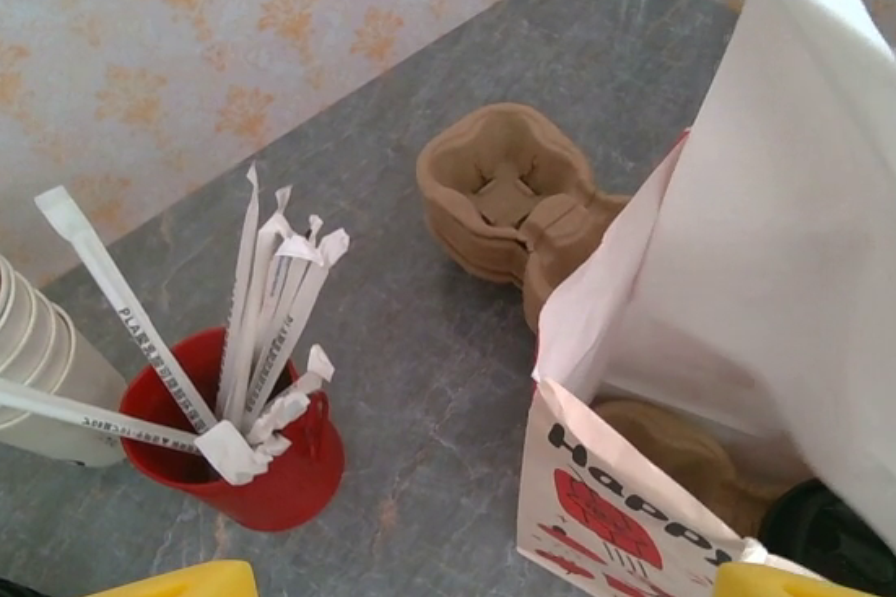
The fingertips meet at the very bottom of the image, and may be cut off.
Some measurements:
- How far should the end effector advance along its axis to be level with the red cup at (x=288, y=495)? (Unit: millimetres) Roughly is fine. Just the number.
= 235
- Tell me which way, left or right, the TCP should go for the red cup at (x=288, y=495).
= left
